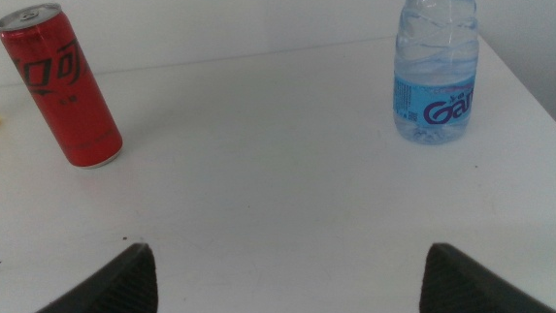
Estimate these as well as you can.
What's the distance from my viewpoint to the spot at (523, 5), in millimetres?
567
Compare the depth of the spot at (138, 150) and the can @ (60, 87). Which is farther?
spot at (138, 150)
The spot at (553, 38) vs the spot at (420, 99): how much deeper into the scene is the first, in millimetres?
227
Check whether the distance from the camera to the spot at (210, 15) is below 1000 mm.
yes
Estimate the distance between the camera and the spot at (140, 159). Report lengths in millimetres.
437
